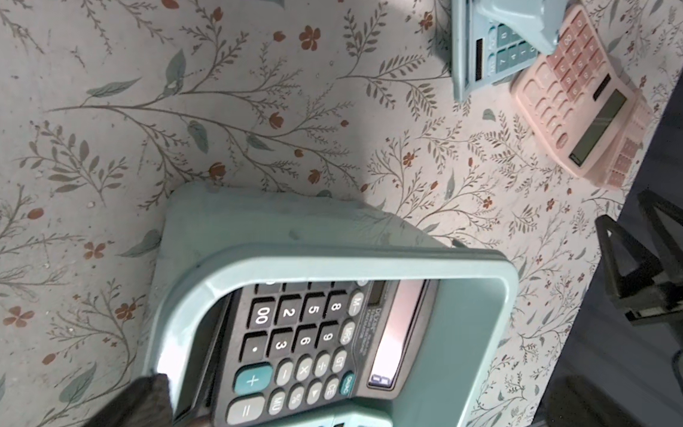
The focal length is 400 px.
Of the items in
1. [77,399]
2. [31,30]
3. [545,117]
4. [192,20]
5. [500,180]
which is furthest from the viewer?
[500,180]

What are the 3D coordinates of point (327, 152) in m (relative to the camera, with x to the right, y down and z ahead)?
(-0.011, -0.047, 0.318)

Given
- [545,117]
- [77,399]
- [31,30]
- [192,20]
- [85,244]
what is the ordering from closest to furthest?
[31,30] → [192,20] → [85,244] → [77,399] → [545,117]

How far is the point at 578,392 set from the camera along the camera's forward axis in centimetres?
8.8

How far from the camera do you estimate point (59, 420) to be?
0.976 ft

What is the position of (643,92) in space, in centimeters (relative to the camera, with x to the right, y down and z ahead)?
(41.8, -15.8, 53.0)

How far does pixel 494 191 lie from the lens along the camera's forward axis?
44.8 centimetres

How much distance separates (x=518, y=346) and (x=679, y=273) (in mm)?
315

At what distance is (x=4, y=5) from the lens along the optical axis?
19.4 centimetres

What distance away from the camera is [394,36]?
306mm

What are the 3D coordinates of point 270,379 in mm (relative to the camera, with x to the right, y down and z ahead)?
(-43, 92, 257)

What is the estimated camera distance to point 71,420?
0.302m

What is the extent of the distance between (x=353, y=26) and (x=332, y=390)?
0.244 metres

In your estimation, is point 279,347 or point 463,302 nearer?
point 279,347

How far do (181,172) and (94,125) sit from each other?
5.6cm

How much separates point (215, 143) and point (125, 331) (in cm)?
13.8

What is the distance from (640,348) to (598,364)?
7.7 cm

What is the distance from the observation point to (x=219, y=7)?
23.9 cm

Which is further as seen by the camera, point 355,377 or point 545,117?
point 545,117

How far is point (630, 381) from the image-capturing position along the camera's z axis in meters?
0.684

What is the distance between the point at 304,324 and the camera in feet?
0.844

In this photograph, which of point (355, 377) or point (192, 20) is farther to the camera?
point (355, 377)

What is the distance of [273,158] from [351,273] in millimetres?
145
